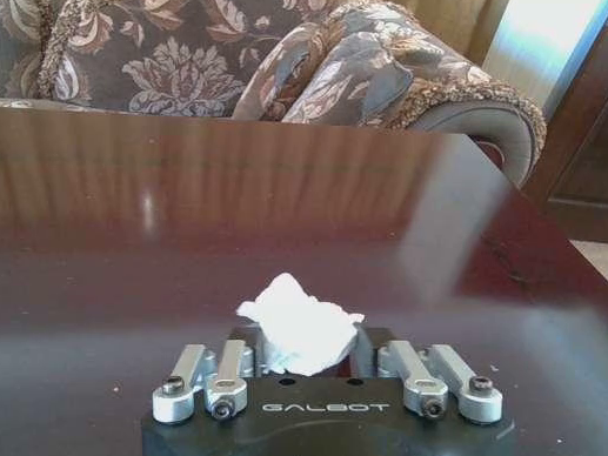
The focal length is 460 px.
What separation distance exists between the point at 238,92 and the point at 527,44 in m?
1.150

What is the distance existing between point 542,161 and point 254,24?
1.126 meters

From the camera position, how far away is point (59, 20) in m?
1.112

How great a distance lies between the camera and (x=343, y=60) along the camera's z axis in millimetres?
887

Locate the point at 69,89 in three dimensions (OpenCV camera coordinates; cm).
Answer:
(-59.4, -35.1, 114.4)

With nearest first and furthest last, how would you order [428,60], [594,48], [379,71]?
[379,71], [428,60], [594,48]

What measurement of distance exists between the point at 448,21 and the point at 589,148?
0.987 metres

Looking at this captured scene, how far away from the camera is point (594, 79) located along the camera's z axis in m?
1.478

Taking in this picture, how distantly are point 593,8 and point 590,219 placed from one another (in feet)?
2.549

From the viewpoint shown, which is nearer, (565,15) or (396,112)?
(396,112)

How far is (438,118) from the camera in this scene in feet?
2.708

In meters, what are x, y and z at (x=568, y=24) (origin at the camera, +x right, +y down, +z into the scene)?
(0.867, -0.670, 1.535)

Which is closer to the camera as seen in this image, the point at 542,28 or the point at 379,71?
the point at 379,71

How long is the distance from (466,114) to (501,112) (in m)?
0.068

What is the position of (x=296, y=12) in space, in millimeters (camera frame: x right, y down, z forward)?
(-18, -558, 1189)

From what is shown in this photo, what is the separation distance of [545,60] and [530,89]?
105 mm

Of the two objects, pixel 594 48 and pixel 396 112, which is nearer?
pixel 396 112

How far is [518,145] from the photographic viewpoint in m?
0.897

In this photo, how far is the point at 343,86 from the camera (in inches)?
32.38

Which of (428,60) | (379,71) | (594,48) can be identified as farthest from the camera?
(594,48)

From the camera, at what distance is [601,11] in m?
1.416

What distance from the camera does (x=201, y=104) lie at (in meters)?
1.233

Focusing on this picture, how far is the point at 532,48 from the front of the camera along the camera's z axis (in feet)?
5.550
